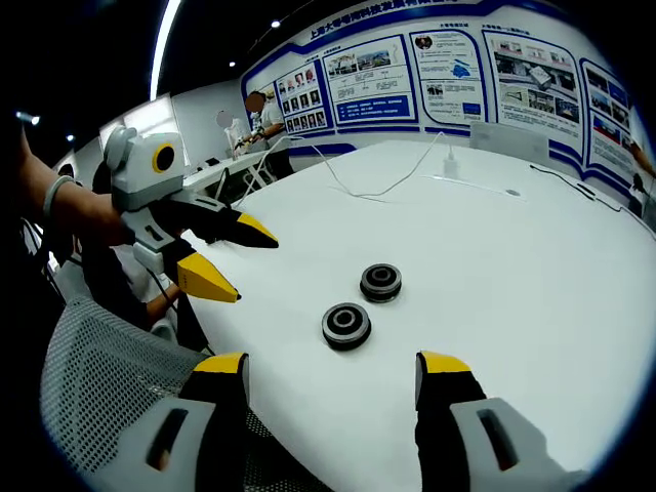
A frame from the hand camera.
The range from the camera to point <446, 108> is 155 centimeters.
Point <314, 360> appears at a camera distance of 18 centimeters.
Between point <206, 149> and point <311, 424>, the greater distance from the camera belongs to point <206, 149>.
